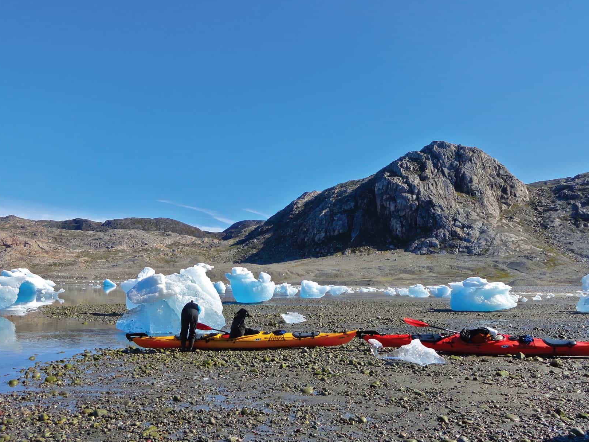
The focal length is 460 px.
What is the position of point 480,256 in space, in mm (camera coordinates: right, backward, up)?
(29434, -73718, -5708)

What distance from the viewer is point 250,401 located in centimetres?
845

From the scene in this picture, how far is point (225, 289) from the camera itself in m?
49.4

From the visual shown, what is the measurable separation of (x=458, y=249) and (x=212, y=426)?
3074 inches

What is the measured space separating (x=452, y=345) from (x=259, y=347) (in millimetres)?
5472

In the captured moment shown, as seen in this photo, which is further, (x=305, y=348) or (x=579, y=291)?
(x=579, y=291)

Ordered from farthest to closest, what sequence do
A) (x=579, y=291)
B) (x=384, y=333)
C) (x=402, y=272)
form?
(x=402, y=272) > (x=579, y=291) > (x=384, y=333)

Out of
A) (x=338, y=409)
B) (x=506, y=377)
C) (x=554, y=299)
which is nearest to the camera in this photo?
(x=338, y=409)

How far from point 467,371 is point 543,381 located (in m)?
1.56

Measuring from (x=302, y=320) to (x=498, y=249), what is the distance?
64.9 m

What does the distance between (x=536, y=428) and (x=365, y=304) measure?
81.1ft

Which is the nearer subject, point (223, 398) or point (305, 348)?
point (223, 398)

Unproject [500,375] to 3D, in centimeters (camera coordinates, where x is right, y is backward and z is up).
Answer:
(465, -1052, -349)

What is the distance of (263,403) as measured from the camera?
8288 millimetres

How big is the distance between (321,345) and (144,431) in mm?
8090

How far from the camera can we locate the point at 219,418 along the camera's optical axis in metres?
7.37

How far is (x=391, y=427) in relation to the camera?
7084 millimetres

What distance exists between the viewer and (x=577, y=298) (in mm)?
37049

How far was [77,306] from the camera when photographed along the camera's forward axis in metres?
28.8

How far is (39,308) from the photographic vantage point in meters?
28.3

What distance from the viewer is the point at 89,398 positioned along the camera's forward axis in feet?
27.9

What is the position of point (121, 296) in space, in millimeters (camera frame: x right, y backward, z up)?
(-15228, -39879, -6684)

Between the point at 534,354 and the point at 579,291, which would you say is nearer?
the point at 534,354
